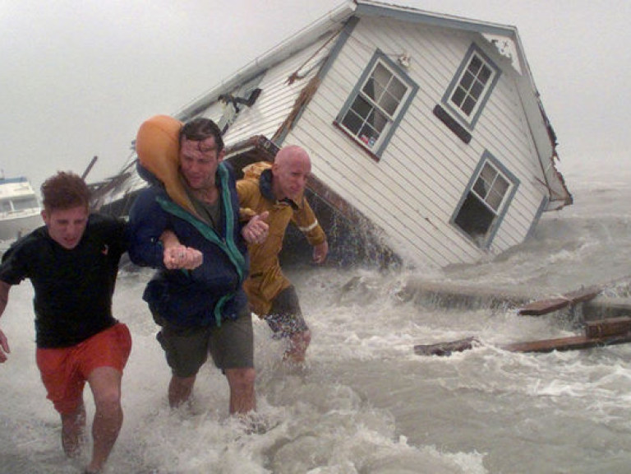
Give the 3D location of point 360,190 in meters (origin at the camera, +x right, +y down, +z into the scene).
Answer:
(0.80, -0.83, 10.65)

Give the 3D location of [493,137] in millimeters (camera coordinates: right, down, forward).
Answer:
(3557, -1996, 11961)

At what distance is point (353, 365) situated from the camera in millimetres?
5488

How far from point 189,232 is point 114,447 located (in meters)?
1.51

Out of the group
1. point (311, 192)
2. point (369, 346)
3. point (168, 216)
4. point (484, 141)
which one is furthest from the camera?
point (484, 141)

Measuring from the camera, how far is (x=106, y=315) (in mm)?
3631

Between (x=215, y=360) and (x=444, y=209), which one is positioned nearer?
(x=215, y=360)

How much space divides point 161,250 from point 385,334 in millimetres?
4009

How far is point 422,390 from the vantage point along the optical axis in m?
4.72

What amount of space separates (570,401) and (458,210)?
7.49m

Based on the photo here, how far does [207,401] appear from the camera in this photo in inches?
174

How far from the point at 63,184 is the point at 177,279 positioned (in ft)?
2.68

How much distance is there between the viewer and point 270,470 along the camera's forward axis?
3502 millimetres

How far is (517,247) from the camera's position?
12164 millimetres

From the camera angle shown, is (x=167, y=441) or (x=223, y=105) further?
(x=223, y=105)

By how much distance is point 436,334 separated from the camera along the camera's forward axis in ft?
21.7

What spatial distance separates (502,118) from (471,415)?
9.08m

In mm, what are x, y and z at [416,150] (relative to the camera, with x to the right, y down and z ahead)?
(1908, -1630, 11250)

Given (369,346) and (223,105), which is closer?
(369,346)

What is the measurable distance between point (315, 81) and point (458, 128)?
3.08 m

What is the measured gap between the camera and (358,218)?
10125 mm

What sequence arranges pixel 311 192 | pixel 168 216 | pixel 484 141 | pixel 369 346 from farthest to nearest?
pixel 484 141 > pixel 311 192 > pixel 369 346 > pixel 168 216

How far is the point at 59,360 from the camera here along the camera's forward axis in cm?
349
